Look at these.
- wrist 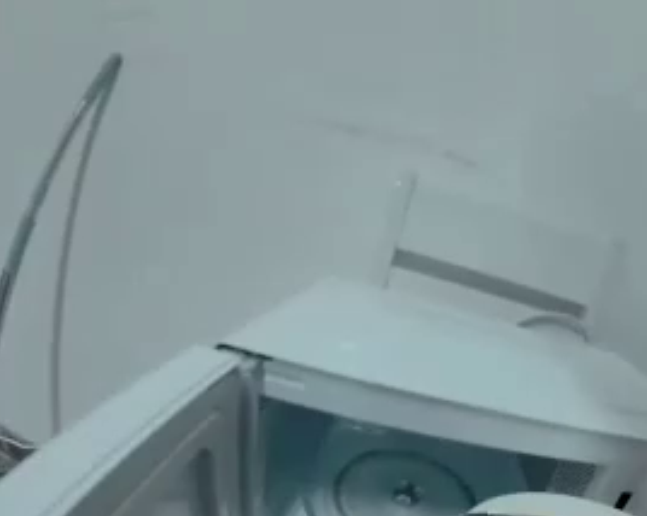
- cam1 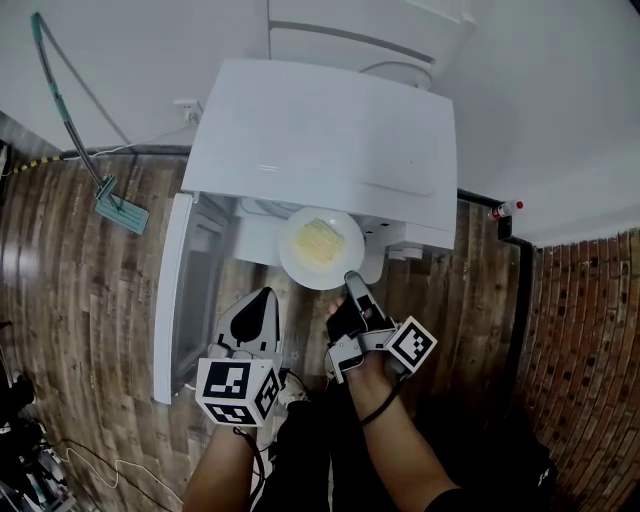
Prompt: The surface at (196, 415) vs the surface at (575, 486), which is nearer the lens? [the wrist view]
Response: The surface at (196, 415).

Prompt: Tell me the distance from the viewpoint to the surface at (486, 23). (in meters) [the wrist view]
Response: Roughly 0.488 m.

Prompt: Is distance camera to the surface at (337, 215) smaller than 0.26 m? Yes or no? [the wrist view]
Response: No.

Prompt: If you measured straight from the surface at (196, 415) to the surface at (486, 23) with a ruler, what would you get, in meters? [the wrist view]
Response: Roughly 0.603 m.

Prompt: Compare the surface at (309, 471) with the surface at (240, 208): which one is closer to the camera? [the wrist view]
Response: The surface at (309, 471).

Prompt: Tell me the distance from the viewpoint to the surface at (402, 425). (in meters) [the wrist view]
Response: Roughly 0.225 m.

